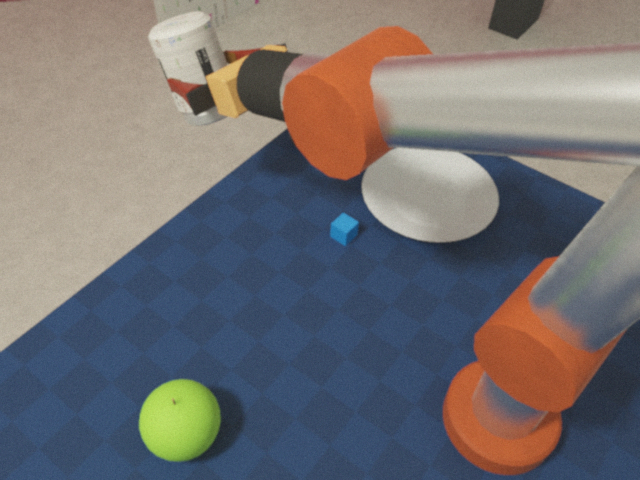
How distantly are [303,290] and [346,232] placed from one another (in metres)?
0.099

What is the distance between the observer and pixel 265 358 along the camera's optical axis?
2.311 ft

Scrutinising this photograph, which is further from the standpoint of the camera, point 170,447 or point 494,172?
point 494,172

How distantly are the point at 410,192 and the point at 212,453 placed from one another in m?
0.464

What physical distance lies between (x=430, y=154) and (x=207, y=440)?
1.799ft

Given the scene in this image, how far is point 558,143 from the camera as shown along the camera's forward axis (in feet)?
1.181

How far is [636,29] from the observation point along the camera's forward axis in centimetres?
285.3

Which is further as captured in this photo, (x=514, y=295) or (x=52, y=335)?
(x=52, y=335)

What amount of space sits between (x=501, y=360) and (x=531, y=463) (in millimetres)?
166

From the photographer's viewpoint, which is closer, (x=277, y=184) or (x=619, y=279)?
(x=619, y=279)

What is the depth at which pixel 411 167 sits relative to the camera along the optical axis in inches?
36.01

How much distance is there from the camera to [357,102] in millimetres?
437

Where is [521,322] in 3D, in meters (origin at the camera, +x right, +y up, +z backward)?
(0.161, -0.066, -0.473)

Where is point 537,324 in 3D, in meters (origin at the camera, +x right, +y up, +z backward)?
(0.172, -0.067, -0.468)

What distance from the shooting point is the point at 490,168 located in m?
0.928

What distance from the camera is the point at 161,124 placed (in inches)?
90.86

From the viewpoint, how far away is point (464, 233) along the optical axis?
0.816 m
